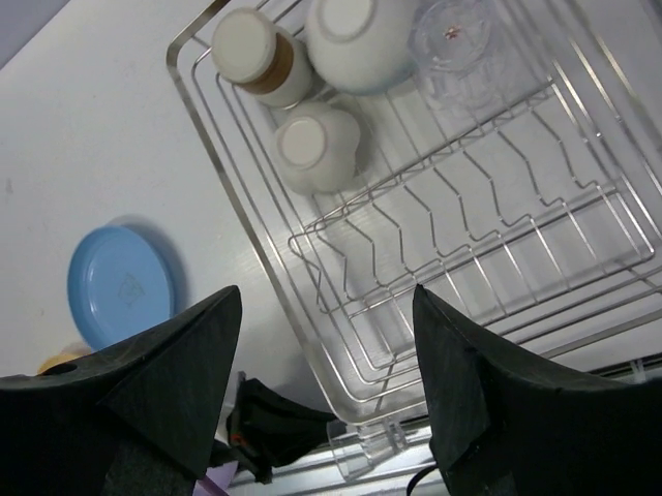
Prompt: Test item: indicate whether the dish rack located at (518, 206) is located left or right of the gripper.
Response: right

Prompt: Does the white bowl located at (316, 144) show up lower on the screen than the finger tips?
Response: No.

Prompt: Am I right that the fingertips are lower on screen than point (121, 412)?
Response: No.

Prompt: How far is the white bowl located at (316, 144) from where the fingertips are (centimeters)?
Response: It measures 27.0 centimeters.

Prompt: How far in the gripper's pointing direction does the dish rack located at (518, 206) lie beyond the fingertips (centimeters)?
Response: 20.0 centimeters more.

